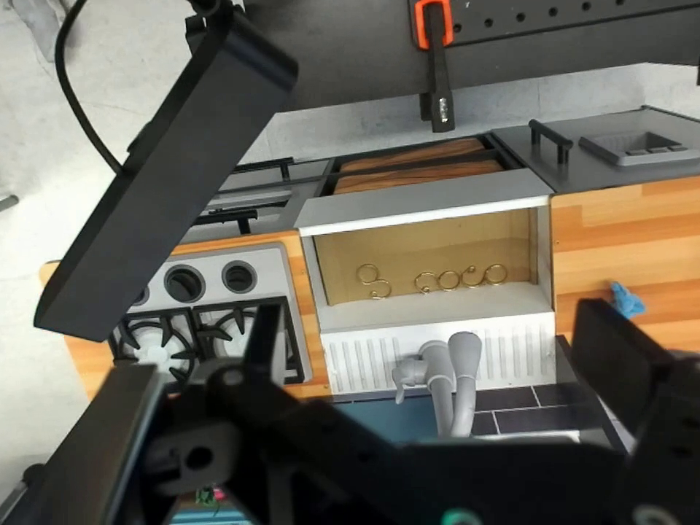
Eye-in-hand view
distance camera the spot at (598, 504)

Approx. 8.0 centimeters

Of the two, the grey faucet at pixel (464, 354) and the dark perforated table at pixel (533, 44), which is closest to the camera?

The dark perforated table

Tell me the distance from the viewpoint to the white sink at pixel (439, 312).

Approx. 79.9 centimeters

